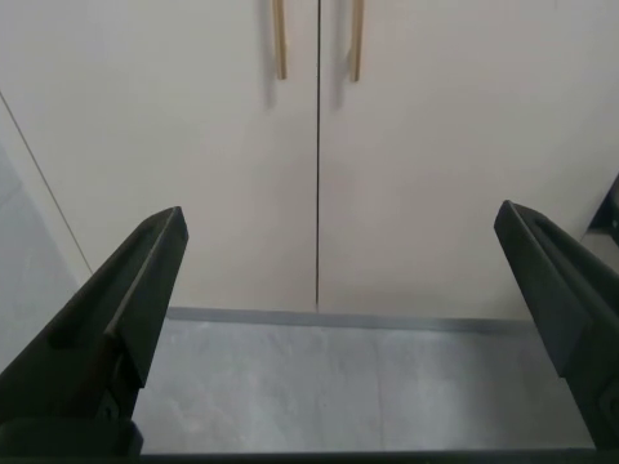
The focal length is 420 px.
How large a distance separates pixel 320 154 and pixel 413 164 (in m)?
0.12

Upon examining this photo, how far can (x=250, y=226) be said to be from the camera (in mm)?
610

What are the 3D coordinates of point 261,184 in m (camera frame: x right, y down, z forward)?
(-0.065, -0.063, 0.561)

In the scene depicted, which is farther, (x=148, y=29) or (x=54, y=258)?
(x=54, y=258)

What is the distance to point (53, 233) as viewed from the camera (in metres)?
0.64

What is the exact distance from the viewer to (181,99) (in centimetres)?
48.7

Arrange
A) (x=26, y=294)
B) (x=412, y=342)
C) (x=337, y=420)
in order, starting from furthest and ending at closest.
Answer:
1. (x=412, y=342)
2. (x=337, y=420)
3. (x=26, y=294)

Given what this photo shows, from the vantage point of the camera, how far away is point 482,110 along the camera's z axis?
0.47m

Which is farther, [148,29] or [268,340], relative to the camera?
[268,340]

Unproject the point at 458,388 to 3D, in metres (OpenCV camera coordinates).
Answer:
(0.266, 0.280, 0.738)

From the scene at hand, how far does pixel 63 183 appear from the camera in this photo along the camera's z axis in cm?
57.6

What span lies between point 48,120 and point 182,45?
0.681 feet

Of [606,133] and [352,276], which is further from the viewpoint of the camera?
[352,276]

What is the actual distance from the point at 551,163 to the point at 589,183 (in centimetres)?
6.6

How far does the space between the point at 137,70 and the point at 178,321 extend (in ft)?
1.75

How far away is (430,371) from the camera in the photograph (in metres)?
0.76

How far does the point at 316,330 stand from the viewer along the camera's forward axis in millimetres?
832

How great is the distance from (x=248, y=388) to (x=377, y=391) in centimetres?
23.1

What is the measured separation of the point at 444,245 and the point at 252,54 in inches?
14.70

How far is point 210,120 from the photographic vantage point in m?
0.50

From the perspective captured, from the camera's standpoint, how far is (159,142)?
0.53 metres

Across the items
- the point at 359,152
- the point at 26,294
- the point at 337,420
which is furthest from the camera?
the point at 337,420

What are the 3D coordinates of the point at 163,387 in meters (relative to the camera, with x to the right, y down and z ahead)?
(-0.265, 0.281, 0.749)
